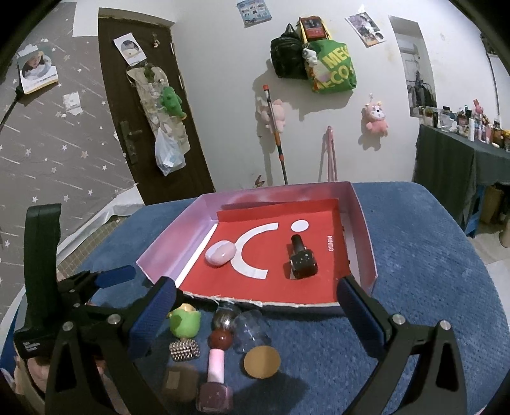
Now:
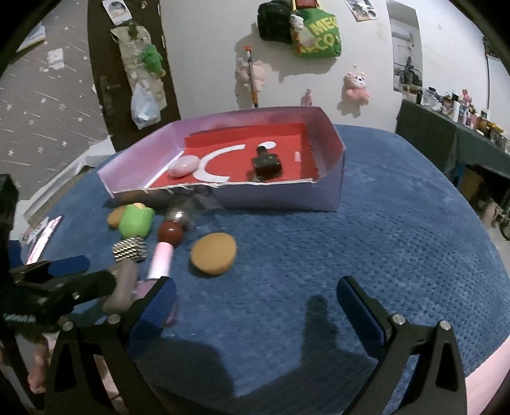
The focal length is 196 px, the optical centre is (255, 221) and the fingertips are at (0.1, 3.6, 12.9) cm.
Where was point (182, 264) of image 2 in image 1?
[233, 366]
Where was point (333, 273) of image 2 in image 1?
[354, 373]
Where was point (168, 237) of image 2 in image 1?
[220, 345]
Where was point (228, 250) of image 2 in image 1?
[273, 362]
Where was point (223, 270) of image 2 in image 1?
[269, 376]
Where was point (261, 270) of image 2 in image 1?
[299, 373]
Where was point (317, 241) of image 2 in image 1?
[345, 347]
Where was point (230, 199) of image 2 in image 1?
[272, 309]
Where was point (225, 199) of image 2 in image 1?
[266, 309]
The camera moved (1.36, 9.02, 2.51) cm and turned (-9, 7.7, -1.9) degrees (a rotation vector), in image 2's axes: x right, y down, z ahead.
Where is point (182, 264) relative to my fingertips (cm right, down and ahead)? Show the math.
Same point in image 1: (233, 366)
Lens distortion: too large to triangulate
Estimated depth ≈ 16.4 cm
Right of the camera ≈ -6.6 cm
Down from the camera ≈ 3.9 cm
Offset = (right, down, depth) − fingertips = (-6.6, 3.9, 16.4) − (0.1, 3.6, 12.9) = (-6.7, 0.3, 3.5) cm
Between the fingers? no
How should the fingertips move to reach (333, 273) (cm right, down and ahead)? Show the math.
Same point in image 1: (354, 373)
Lens distortion: too large to triangulate
Estimated depth ≈ 13.9 cm
Right of the camera ≈ 6.0 cm
Down from the camera ≈ 4.0 cm
Offset = (right, down, depth) − fingertips = (6.0, 4.0, 13.9) − (0.1, 3.6, 12.9) = (5.9, 0.4, 1.0) cm
Between the fingers? no
